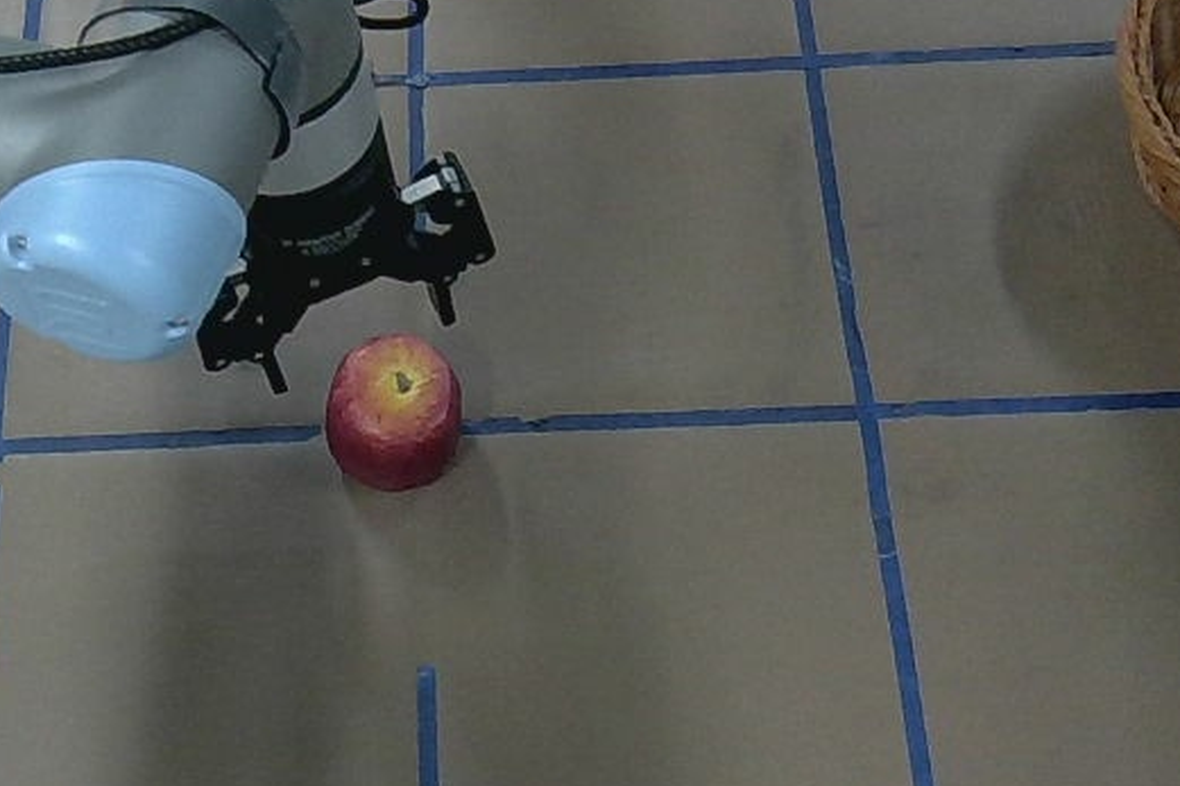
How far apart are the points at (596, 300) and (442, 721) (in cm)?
26.2
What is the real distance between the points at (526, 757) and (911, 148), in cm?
43.8
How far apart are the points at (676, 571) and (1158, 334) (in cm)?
30.7
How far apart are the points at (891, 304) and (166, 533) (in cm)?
42.9
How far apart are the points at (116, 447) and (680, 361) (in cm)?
32.2
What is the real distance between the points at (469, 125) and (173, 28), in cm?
46.9
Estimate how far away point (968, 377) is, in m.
0.88
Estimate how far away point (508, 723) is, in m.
0.81
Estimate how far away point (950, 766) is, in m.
0.80
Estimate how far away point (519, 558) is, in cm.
85.1
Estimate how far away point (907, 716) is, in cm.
80.3
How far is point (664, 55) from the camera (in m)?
0.98
